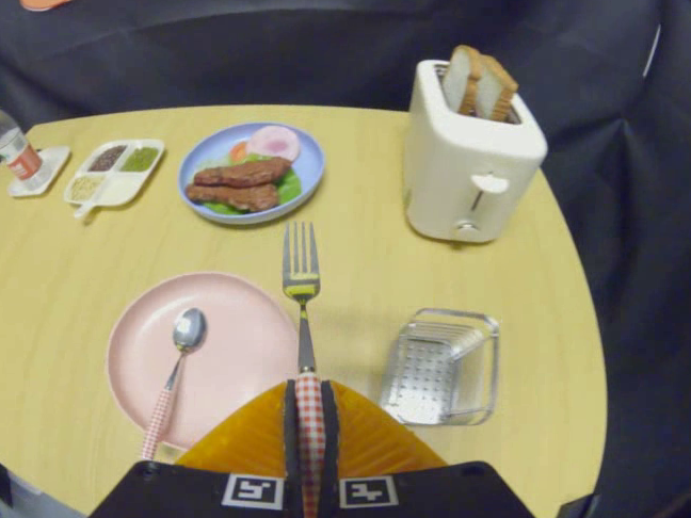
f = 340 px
What depth would a depth sensor at the camera report for the spot at (350,356)? I need it in centimeters. Number only. Answer: 31.7
What depth would a depth sensor at the camera report for the spot at (560,162)? I need it in centimeters. Number only. Answer: 74.5
What depth would a depth sensor at the camera report for the white toaster seen at (472,160)? I need it in centimeters. Number only. Answer: 29.0
What depth would a depth sensor at the camera report for the black cloth wall seen at (292,37)? I need it in centimeters. Number only. Answer: 53.5
What depth would a depth sensor at the camera report for the light wooden table seen at (36,293)? I need it in centimeters. Number only. Answer: 31.9
What depth would a depth sensor at the camera report for the spot at (124,156)? I need it in centimeters. Number only. Answer: 44.8
the depth at the divided tray seen at (114,171)? I need it in centimeters. Number only. Answer: 42.8
how far between the light wooden table seen at (36,293) and the black cloth wall seen at (292,37)
I need it in centimeters. Number only. Answer: 68.0
